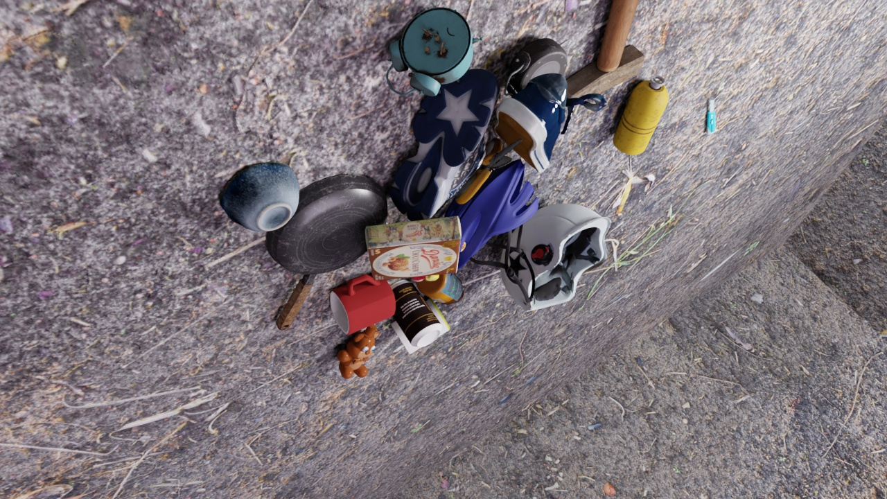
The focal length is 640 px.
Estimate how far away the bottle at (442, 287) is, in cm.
134.0
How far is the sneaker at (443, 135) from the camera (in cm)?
97.1
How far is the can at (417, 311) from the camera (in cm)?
127.3
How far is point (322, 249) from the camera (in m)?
1.01
